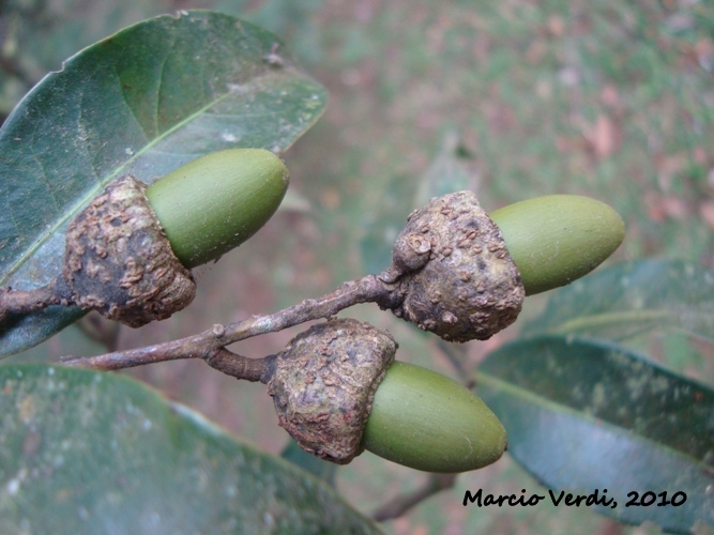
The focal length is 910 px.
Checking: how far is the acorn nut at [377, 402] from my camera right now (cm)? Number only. 10.8
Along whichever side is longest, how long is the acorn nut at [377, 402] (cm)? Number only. 2.9
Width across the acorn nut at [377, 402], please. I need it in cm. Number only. 1.5
